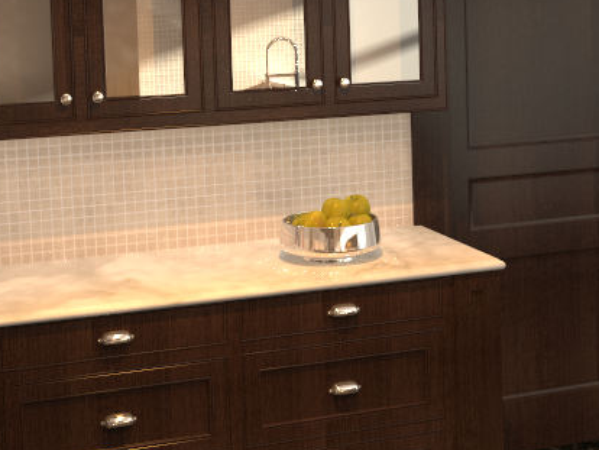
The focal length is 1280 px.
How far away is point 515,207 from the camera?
471cm

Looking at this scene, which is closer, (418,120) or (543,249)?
(418,120)

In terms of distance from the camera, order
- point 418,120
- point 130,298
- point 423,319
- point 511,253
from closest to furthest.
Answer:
point 130,298 < point 423,319 < point 418,120 < point 511,253

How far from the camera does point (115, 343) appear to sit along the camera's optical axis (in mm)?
3574

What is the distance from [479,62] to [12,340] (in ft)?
6.50

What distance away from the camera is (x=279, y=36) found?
3.91 metres

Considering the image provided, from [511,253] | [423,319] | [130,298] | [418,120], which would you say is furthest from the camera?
[511,253]

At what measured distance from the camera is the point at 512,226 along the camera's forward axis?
15.5ft

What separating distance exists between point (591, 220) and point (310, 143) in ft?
3.92

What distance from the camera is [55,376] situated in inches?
140

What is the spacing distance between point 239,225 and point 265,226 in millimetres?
91

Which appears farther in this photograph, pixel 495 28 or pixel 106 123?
pixel 495 28

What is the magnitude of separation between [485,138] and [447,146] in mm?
215

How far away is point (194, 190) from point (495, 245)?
1.18 m

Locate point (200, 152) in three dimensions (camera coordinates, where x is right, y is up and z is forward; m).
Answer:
(-0.32, 0.24, 4.20)

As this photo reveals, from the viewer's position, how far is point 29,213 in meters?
4.06

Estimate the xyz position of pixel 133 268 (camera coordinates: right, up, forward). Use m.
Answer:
(-0.51, -0.13, 3.97)

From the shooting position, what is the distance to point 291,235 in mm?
3922

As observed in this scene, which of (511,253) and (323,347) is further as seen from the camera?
(511,253)

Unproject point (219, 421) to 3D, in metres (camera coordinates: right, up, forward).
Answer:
(-0.23, -0.55, 3.74)

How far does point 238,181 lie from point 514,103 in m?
1.10

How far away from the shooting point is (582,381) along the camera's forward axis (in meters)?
4.93

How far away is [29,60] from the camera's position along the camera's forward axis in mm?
3691
